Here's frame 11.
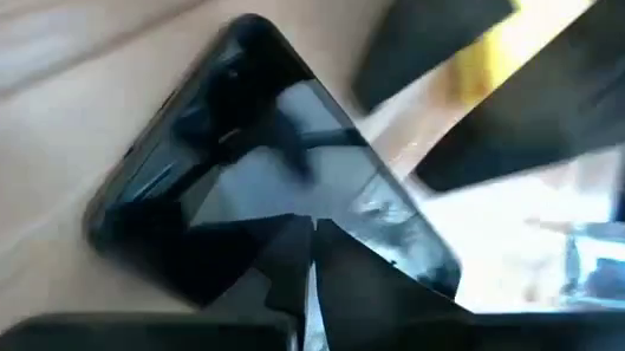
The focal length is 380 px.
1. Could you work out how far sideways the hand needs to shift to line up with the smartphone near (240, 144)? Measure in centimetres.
2.2 centimetres left, more or less.
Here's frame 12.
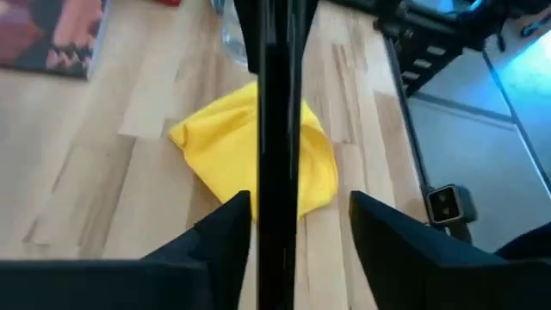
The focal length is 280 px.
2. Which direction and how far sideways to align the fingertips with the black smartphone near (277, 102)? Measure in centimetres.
Roughly 1.0 centimetres left for the black smartphone near (277, 102).
